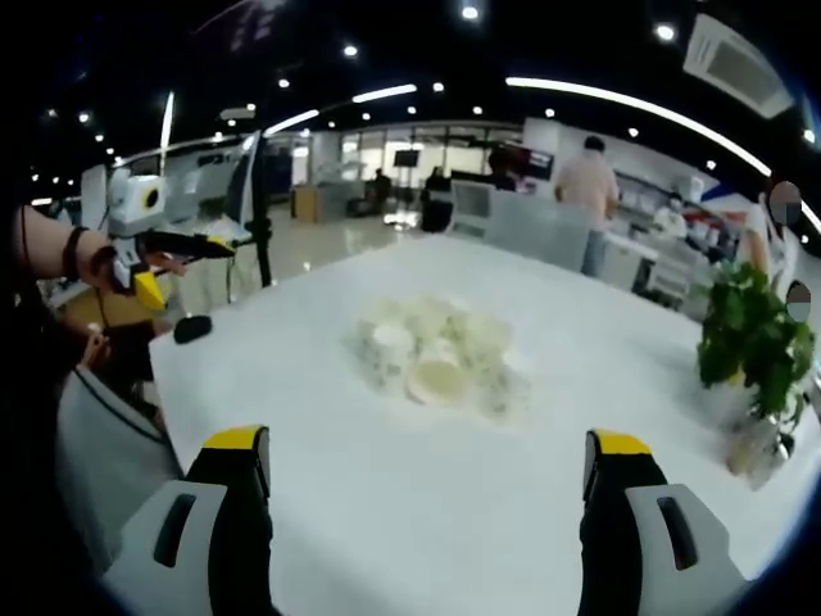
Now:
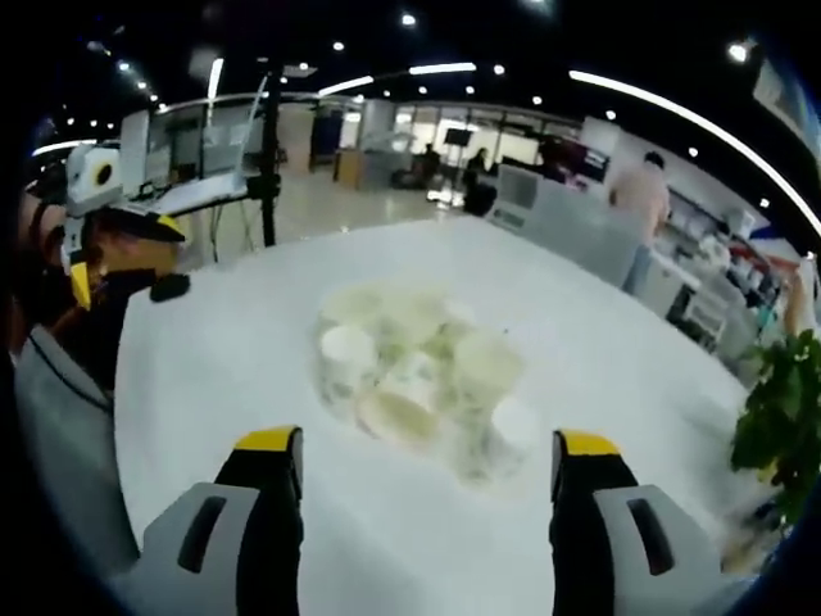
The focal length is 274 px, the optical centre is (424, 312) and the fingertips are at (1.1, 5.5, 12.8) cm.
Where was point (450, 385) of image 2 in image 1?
[465, 355]
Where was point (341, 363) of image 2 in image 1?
[392, 348]
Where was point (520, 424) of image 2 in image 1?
[523, 362]
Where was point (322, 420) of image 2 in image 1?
[375, 400]
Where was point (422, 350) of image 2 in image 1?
[440, 336]
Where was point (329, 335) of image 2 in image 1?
[376, 331]
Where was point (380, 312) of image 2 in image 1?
[404, 312]
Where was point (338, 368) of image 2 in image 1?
[389, 353]
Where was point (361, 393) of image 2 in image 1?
[407, 370]
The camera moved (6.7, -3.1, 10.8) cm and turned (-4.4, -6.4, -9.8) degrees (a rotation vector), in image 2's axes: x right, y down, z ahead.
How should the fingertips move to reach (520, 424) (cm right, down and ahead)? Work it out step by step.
Match in image 1: (523, 362)
Lens distortion: too large to triangulate
Depth by eye ~ 19.6 cm
Right of the camera ~ 7.7 cm
Down from the camera ~ 8.9 cm
From the fingertips = (right, down, depth) - fingertips = (7.7, 8.9, 19.6) - (1.1, 5.5, 12.8) = (6.6, 3.4, 6.8) cm
Between the fingers? no
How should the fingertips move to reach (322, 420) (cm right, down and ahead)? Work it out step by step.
Match in image 1: (375, 400)
Lens distortion: too large to triangulate
Depth by eye ~ 25.7 cm
Right of the camera ~ -10.7 cm
Down from the camera ~ 11.3 cm
From the fingertips = (right, down, depth) - fingertips = (-10.7, 11.3, 25.7) - (1.1, 5.5, 12.8) = (-11.8, 5.8, 12.9) cm
Between the fingers? no
